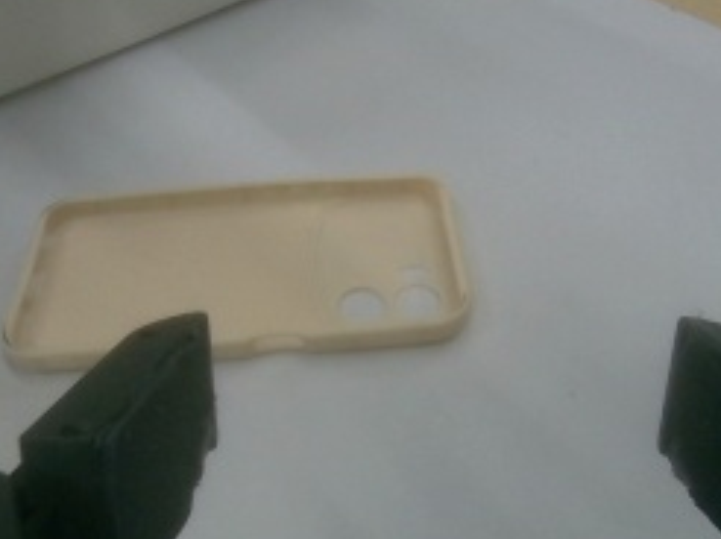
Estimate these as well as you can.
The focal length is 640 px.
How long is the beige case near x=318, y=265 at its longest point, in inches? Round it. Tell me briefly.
Best guess, 7 inches.

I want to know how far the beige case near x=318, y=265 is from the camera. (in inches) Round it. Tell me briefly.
Roughly 10 inches from the viewpoint.

